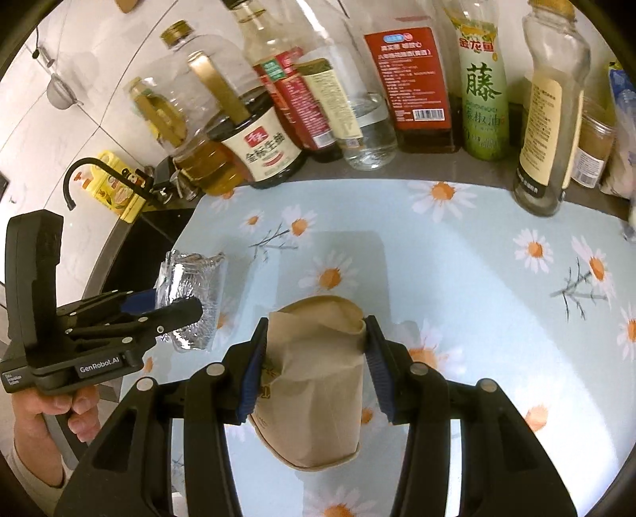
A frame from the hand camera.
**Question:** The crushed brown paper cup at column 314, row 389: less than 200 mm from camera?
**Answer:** Yep.

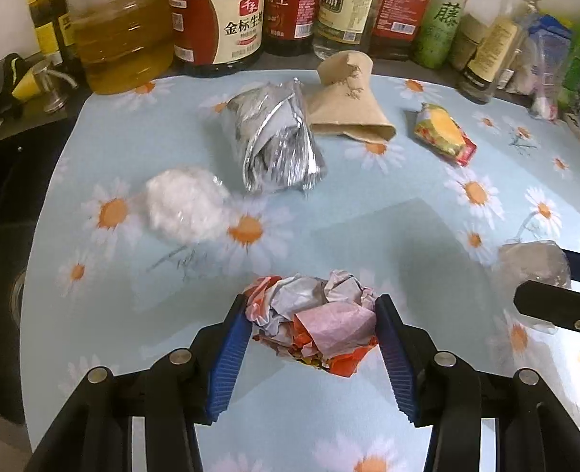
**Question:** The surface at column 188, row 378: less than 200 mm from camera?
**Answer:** Yep.

